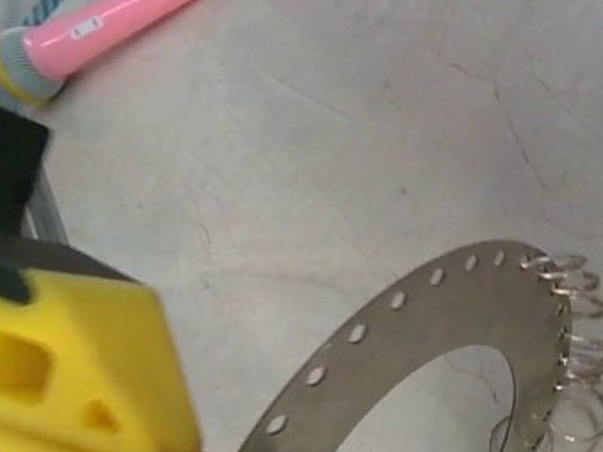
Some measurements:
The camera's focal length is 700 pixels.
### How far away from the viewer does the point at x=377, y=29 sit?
Around 35.5 cm.

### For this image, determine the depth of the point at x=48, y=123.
50.8 cm or so.

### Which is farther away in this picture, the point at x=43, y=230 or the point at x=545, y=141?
The more distant is the point at x=43, y=230.

